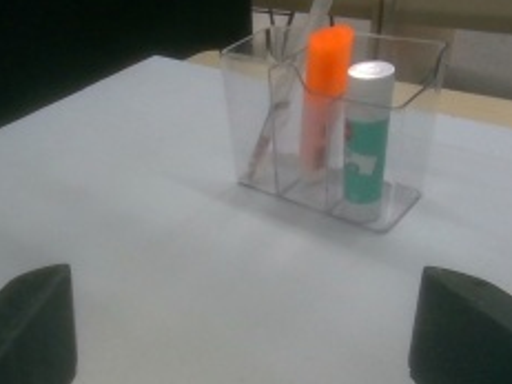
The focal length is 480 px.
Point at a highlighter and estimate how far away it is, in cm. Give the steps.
Pixel: (331, 41)
Endpoints: (311, 181), (333, 27)
Size in pixels = sqrt((333 - 311)**2 + (181 - 27)**2) = 156 px
True size ~ 9.4 cm
Distance from the camera = focal length * true size / size in pixels = 480 * 9.4 / 156 = 28.9 cm
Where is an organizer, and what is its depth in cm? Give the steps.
Pixel: (351, 176)
Endpoints: (229, 117), (430, 138)
Size in pixels = sqrt((430 - 229)**2 + (138 - 117)**2) = 202 px
True size ~ 13.1 cm
Distance from the camera = focal length * true size / size in pixels = 480 * 13.1 / 202 = 31.1 cm
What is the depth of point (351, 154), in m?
0.291
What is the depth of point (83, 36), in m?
1.115
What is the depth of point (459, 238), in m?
0.298
